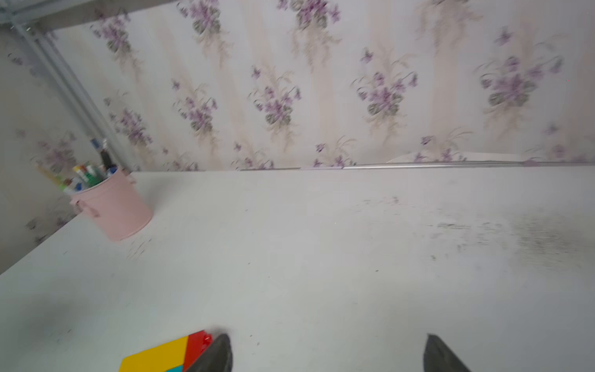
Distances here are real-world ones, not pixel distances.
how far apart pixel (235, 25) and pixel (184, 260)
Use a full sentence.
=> Measured in 3D, the distance from pixel (235, 25) to pixel (184, 260) is 42.5 cm.
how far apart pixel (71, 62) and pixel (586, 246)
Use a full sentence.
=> Measured in 3D, the distance from pixel (71, 62) to pixel (586, 246) is 107.2 cm.
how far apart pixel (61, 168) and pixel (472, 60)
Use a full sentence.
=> Measured in 3D, the distance from pixel (61, 168) to pixel (472, 60) is 97.9 cm.
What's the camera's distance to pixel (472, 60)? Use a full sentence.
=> The range from the camera to pixel (472, 60) is 45.0 cm.
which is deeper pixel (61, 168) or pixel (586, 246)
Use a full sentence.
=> For pixel (61, 168) versus pixel (586, 246), the deeper object is pixel (61, 168).
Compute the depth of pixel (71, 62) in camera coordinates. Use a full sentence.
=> Along the camera's viewing axis, pixel (71, 62) is 71.8 cm out.
